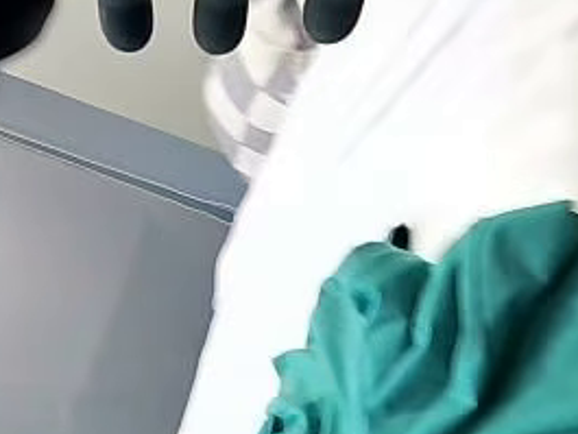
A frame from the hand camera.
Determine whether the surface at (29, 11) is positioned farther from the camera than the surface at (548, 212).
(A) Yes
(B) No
B
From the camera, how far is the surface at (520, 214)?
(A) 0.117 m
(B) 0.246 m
B
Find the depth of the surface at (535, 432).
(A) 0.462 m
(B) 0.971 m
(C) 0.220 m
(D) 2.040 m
C
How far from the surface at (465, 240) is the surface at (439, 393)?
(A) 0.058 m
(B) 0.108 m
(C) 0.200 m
A
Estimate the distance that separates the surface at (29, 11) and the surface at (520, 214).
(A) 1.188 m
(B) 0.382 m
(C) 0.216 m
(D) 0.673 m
C
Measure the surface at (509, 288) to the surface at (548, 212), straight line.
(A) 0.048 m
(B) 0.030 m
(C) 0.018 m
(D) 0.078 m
B
